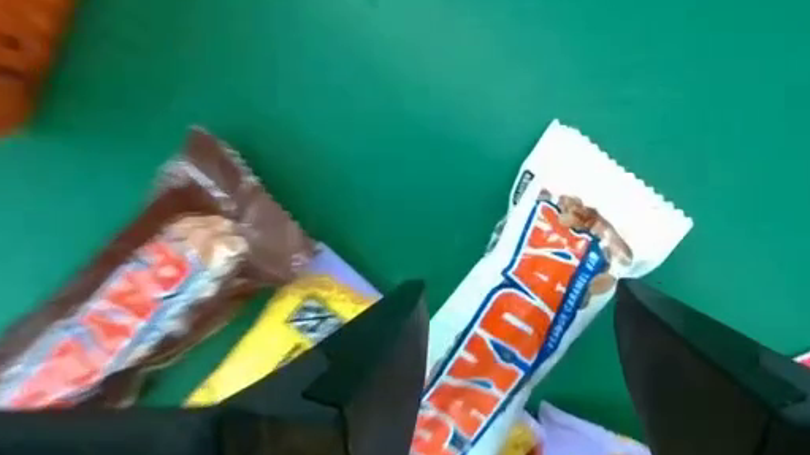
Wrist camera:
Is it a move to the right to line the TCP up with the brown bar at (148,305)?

Nope.

